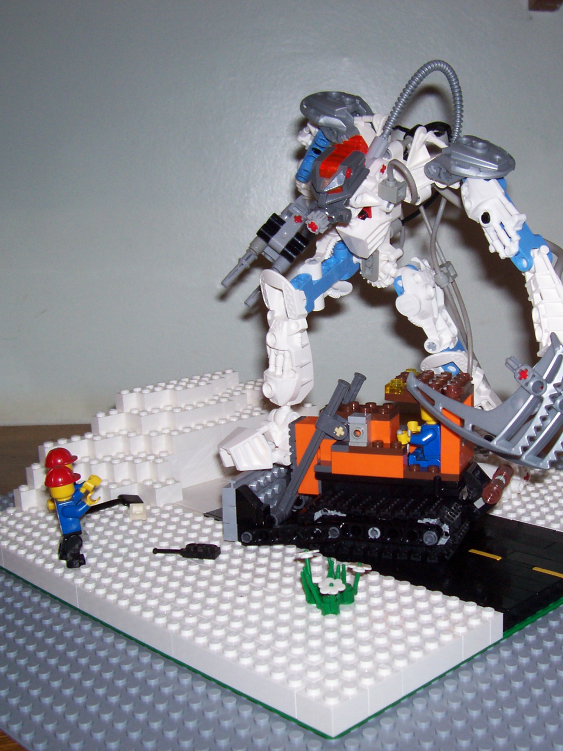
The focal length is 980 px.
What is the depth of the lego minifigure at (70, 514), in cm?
41.8
